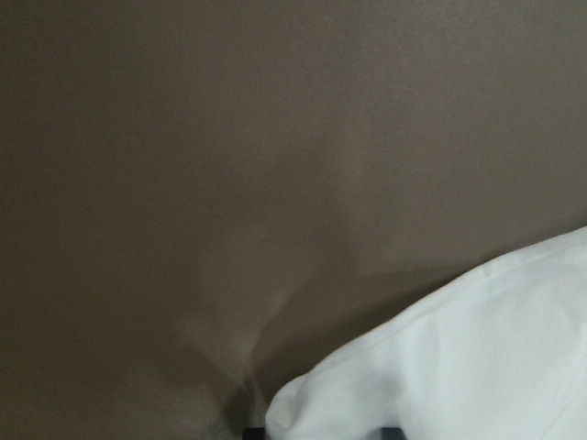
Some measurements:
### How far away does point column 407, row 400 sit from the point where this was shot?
0.151 m

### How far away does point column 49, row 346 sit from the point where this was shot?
0.134 m

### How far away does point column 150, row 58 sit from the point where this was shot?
0.128 m

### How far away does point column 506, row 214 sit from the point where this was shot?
0.182 m

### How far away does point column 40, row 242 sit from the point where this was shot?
0.128 m

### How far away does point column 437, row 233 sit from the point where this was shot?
0.172 m

